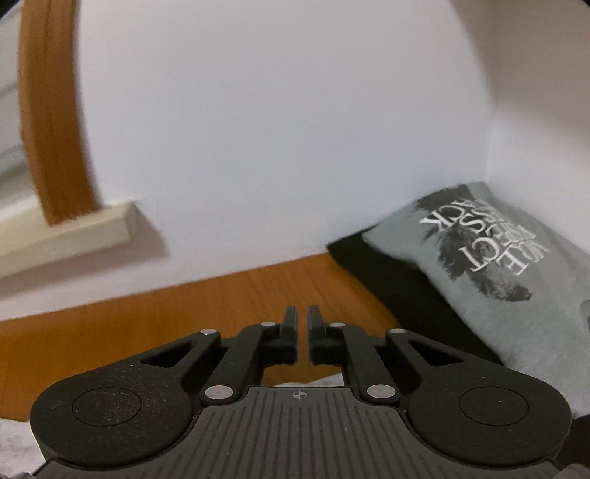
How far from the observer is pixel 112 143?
0.207 meters

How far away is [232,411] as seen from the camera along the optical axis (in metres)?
0.050

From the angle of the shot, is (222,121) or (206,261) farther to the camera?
(206,261)

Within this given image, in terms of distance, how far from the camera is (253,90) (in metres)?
0.237

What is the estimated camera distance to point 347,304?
290mm

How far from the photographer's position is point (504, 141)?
0.361 meters

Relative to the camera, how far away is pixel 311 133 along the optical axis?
0.283 meters

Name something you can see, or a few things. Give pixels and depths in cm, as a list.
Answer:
- folded black garment [398,287]: 27.7 cm
- white wall [277,129]: 26.7 cm

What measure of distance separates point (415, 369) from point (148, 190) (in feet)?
0.899

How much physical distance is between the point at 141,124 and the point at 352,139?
23.0cm

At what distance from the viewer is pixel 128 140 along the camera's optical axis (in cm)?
21.3

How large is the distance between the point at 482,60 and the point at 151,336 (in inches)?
23.80

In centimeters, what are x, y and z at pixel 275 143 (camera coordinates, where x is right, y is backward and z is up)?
(-2.7, -27.4, 10.8)

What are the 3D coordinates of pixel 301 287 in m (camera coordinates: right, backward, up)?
(0.000, -0.315, -0.045)

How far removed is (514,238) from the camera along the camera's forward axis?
27.3 cm

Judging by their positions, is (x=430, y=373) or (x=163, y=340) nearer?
(x=430, y=373)

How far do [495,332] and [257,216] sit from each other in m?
0.271

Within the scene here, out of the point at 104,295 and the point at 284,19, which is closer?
the point at 284,19
